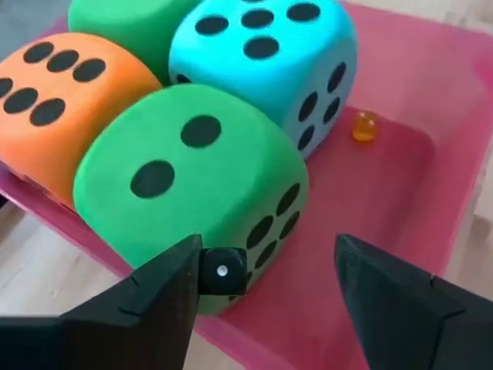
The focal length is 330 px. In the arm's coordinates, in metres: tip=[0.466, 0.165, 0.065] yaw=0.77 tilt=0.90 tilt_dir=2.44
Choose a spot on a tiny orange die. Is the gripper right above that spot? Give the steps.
Tiny orange die: at (365, 125)
Spot straight below the gripper: (279, 300)
Offset right in the picture ≈ 0.061 m
Offset up in the picture ≈ 0.103 m
Picture right, in the arm's axes = (cos(yaw), sin(yaw)) = (cos(0.77), sin(0.77)) = (0.718, 0.696)
Picture up, in the arm's axes = (-sin(yaw), cos(yaw)) = (-0.696, 0.718)
Move = offset right × picture right + offset up × picture up = 0.061 × (0.718, 0.696) + 0.103 × (-0.696, 0.718) = (-0.028, 0.116) m
New position = tip + move = (0.466, 0.165) + (-0.028, 0.116) = (0.438, 0.281) m
Length of the move = √((-0.028)² + 0.116²) = 0.119 m
Lined up (within 0.02 m)? 0.119 ≥ 0.02, so no
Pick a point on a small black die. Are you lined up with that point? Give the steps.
Small black die: at (221, 269)
Spot straight below the gripper: (279, 300)
Offset right in the picture ≈ -0.015 m
Offset up in the picture ≈ -0.011 m, ignoring height (the point only appears above the landing spot because of the viewpoint)
Picture right, in the arm's axes = (cos(yaw), sin(yaw)) = (cos(0.77), sin(0.77)) = (0.718, 0.696)
Picture up, in the arm's axes = (-sin(yaw), cos(yaw)) = (-0.696, 0.718)
Move = offset right × picture right + offset up × picture up = -0.015 × (0.718, 0.696) + (-0.011) × (-0.696, 0.718) = (-0.003, -0.018) m
New position = tip + move = (0.466, 0.165) + (-0.003, -0.018) = (0.463, 0.147) m
Length of the move = √((-0.003)² + (-0.018)²) = 0.018 m
Lined up (within 0.02 m)? 0.018 < 0.02, so yes
